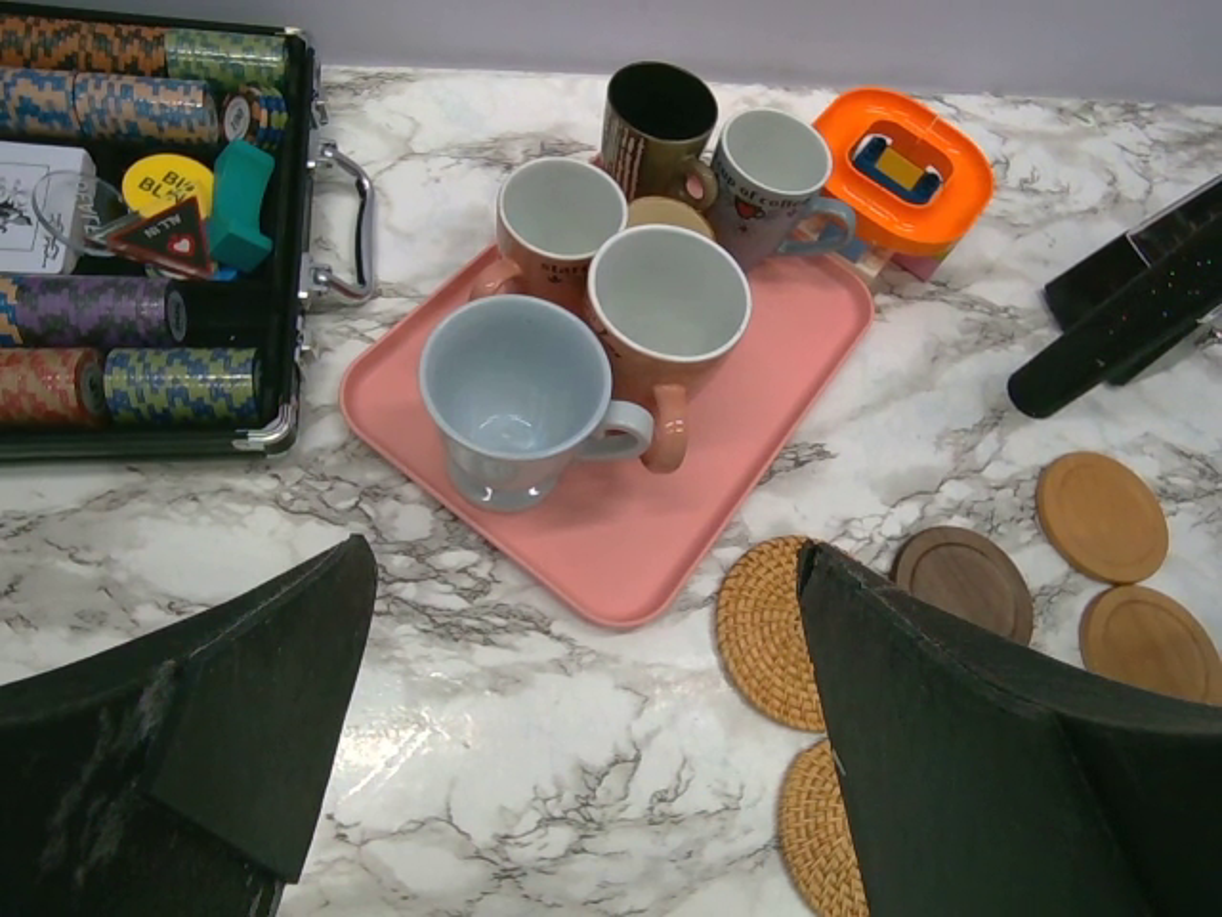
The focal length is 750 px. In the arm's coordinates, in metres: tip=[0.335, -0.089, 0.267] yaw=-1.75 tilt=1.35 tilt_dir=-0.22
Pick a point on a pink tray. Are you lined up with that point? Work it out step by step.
Pink tray: pixel (631, 537)
Spot straight below the gripper: (508, 732)
Offset right in the picture: about 0.061 m
Offset up in the picture: about 0.105 m
Picture right, in the arm's axes = (cos(yaw), sin(yaw)) = (cos(-1.75), sin(-1.75)) = (-0.178, -0.984)
Picture up, in the arm's axes = (-sin(yaw), cos(yaw)) = (0.984, -0.178)
Move = offset right * picture right + offset up * picture up = 0.061 * (-0.178, -0.984) + 0.105 * (0.984, -0.178) = (0.092, -0.079) m
Goal = tip + move = (0.335, -0.089) + (0.092, -0.079) = (0.427, -0.168) m
Length of the move = sqrt(0.092^2 + (-0.079)^2) = 0.121 m
Lined up (within 0.02 m)? 0.121 >= 0.02, so no
